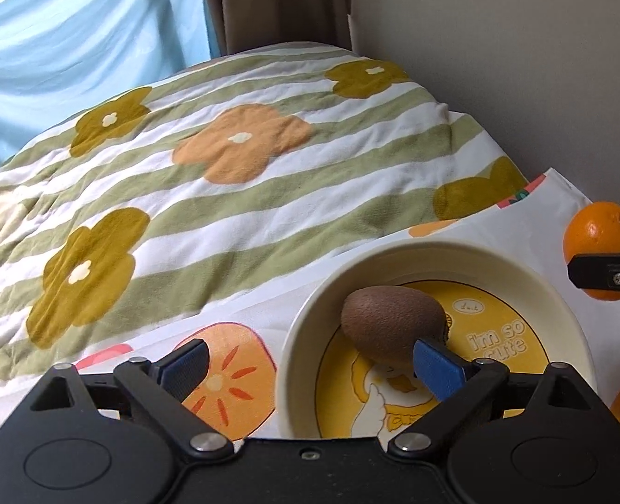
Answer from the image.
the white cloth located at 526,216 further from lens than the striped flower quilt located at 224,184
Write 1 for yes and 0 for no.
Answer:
0
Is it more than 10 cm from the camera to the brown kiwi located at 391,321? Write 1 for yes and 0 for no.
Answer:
1
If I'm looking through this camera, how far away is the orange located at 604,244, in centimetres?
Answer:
approximately 13.4 cm
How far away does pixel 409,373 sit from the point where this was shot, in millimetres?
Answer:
approximately 200 mm
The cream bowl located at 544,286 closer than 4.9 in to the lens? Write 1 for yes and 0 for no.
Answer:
0
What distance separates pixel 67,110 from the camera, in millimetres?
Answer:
approximately 1033 mm
